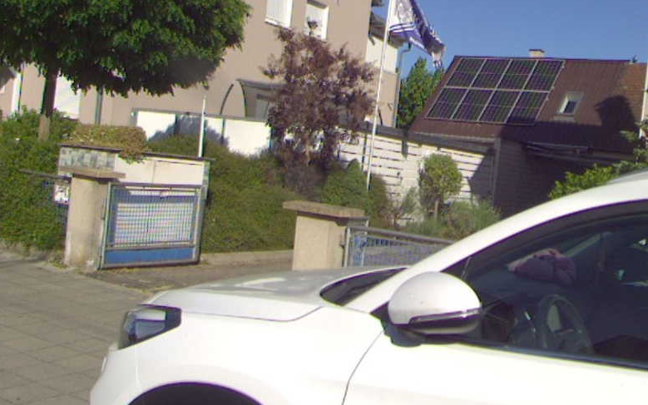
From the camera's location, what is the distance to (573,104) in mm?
30132

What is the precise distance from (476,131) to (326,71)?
1718 centimetres

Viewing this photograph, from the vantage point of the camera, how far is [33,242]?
29.9 ft

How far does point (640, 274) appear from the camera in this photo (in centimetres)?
209

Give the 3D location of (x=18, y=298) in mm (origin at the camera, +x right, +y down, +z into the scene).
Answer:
(-2596, 795, 7320)

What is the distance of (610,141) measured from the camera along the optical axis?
25567 millimetres

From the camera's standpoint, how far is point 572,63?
29.1 metres

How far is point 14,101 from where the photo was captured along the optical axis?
19.0 metres

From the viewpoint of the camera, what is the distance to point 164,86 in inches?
440

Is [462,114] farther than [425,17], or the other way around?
[462,114]

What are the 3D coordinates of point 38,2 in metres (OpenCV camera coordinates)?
(-2.95, -2.02, 8.86)

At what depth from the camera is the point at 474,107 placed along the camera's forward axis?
29239 millimetres

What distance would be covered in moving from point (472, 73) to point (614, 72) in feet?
17.5

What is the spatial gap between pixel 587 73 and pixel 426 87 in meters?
9.55

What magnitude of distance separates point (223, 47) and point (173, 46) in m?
0.96

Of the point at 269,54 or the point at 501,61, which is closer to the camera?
the point at 269,54

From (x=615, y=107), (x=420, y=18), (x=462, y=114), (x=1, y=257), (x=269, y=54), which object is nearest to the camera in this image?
(x=1, y=257)

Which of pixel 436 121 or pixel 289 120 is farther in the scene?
pixel 436 121

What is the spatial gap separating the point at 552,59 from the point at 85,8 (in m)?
23.5

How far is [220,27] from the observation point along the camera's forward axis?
1042 centimetres

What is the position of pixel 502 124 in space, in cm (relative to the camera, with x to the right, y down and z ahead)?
(624, -261, 2798)

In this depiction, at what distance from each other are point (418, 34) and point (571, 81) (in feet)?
52.8

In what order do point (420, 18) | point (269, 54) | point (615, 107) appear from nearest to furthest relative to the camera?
1. point (420, 18)
2. point (269, 54)
3. point (615, 107)
